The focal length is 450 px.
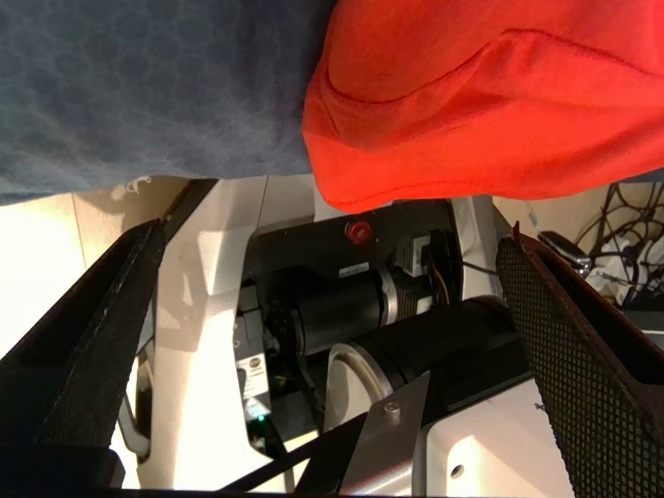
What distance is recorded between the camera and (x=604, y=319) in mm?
94

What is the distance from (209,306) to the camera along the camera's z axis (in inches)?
18.26

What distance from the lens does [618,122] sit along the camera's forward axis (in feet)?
0.622

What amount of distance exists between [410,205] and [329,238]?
0.108m

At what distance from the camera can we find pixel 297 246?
49.0 centimetres

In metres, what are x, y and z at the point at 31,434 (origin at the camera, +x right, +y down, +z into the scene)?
(-0.044, 0.027, 0.062)

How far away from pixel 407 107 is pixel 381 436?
22.4cm

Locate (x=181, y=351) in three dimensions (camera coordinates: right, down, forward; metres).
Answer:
(-0.162, 0.111, 0.470)

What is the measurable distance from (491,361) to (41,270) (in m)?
0.582

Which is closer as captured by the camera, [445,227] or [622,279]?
[445,227]

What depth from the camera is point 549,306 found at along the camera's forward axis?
10.2 centimetres

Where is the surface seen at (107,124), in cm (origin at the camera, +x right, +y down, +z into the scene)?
(-5.8, -3.2, 11.1)

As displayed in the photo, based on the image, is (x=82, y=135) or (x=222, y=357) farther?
(x=222, y=357)

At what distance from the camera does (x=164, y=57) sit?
100 millimetres

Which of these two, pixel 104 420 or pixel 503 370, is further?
pixel 503 370

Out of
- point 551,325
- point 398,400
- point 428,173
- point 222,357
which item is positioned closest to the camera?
point 551,325

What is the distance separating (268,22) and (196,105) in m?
0.028

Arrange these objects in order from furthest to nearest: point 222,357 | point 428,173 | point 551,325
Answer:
point 222,357 > point 428,173 > point 551,325

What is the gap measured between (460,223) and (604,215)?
0.703 m

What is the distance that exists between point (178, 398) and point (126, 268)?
17.06 inches

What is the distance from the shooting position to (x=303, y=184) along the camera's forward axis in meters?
0.467

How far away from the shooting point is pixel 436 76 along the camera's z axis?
0.115m

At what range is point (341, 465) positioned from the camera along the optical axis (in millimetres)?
261
